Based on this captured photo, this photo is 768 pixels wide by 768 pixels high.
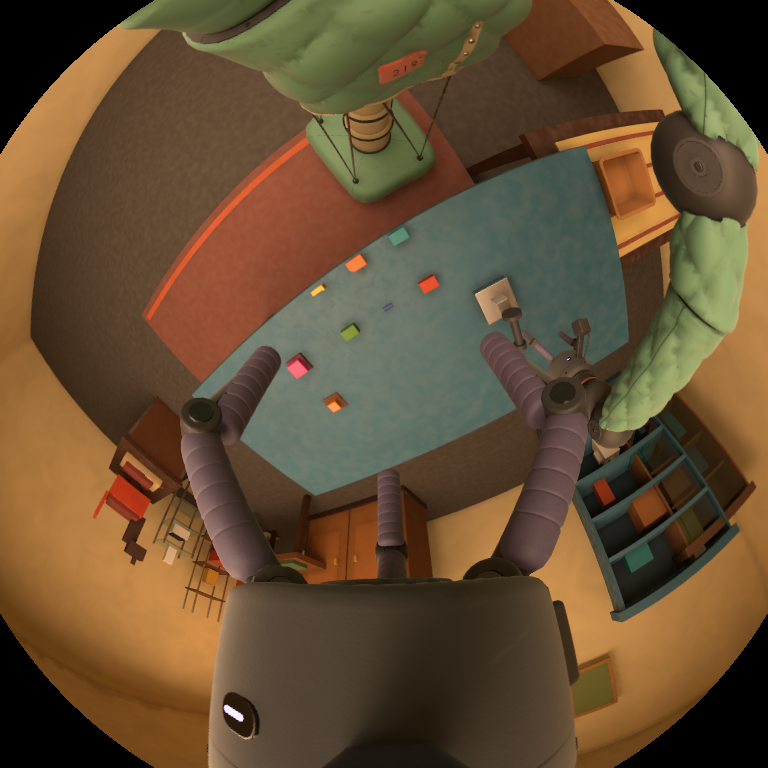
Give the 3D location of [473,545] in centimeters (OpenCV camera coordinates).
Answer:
(94.8, 171.1, 239.5)

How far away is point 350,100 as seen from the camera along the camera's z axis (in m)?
0.207

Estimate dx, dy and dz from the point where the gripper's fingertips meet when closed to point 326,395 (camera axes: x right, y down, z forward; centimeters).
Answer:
(-18.2, 2.8, 71.0)

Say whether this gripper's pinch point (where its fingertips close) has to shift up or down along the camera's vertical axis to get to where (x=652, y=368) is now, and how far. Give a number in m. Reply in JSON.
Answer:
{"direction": "up", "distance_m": 0.024}

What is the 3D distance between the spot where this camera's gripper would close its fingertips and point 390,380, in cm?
68.3

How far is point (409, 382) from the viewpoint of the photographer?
817 mm

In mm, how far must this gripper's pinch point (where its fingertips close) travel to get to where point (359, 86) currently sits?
369

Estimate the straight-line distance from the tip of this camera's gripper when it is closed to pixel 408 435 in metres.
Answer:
0.842

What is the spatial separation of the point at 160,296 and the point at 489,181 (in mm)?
1937

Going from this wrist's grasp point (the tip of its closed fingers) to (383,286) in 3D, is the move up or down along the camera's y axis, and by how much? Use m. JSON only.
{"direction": "up", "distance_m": 0.254}

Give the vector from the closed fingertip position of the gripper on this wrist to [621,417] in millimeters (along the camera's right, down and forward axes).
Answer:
(295, 33, 111)

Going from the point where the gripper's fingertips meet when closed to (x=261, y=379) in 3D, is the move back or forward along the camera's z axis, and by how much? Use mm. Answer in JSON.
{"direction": "back", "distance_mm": 36}

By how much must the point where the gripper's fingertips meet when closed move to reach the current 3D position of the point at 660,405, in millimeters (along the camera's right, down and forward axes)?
(303, 15, 53)

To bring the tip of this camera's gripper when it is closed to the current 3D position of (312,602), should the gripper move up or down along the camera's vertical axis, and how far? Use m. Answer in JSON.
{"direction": "down", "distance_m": 0.022}

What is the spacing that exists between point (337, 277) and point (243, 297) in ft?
3.470

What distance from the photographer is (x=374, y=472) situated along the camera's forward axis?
1.072m

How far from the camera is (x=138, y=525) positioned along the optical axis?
138.0 centimetres

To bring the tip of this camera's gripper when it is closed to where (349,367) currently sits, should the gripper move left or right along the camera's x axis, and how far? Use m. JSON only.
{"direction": "left", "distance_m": 0.100}

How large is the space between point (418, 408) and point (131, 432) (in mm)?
2189

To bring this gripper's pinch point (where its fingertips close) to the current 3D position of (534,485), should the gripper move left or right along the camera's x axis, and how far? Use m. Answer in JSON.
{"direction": "right", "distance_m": 0.036}
